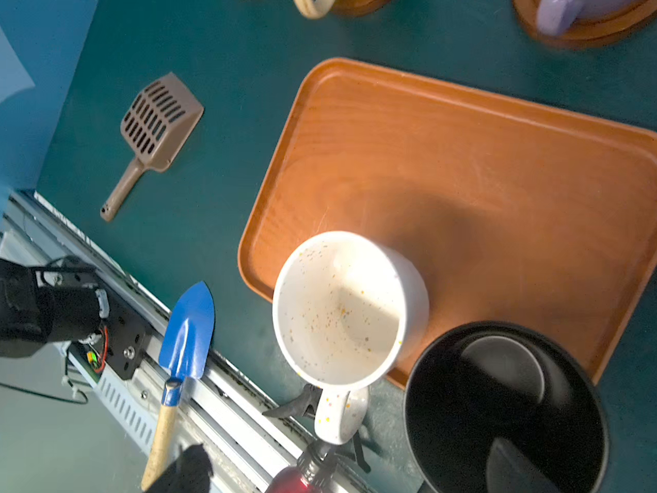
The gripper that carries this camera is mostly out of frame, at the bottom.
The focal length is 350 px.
side-to-side offset of the black mug @ (506, 407) from fingertips
Right 11.9 cm
20 cm forward along the gripper axis — would that still leave it short of the black mug @ (506, 407)? Return a boolean.
False
